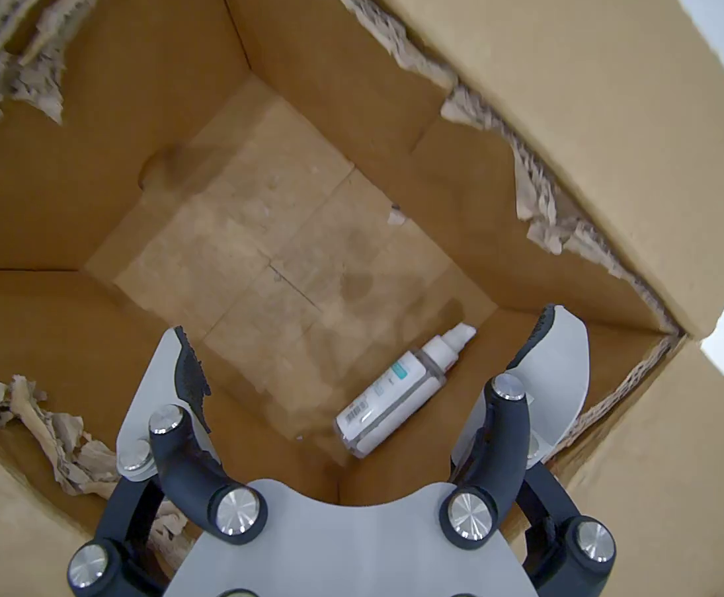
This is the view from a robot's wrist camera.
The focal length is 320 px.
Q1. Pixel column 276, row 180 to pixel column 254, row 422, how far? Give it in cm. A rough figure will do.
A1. 21 cm

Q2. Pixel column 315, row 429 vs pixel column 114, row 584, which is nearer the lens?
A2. pixel column 114, row 584

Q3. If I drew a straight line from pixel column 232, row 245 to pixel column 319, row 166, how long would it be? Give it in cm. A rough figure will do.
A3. 10 cm

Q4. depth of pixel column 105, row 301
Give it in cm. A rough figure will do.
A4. 26 cm

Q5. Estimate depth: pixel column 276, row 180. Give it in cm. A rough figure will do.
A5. 27 cm

